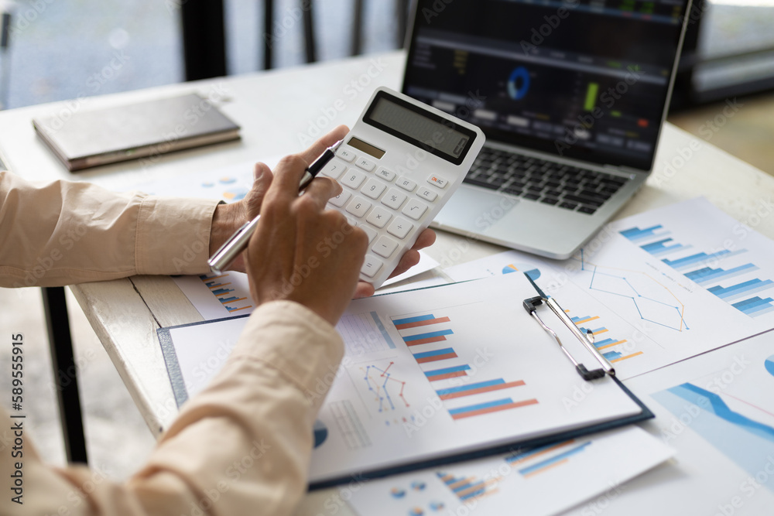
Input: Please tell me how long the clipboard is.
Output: 0.309 metres
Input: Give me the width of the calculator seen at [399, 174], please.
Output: 0.092 metres
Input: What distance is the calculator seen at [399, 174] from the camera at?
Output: 0.718 metres
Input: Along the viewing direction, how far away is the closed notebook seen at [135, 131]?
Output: 0.896 metres
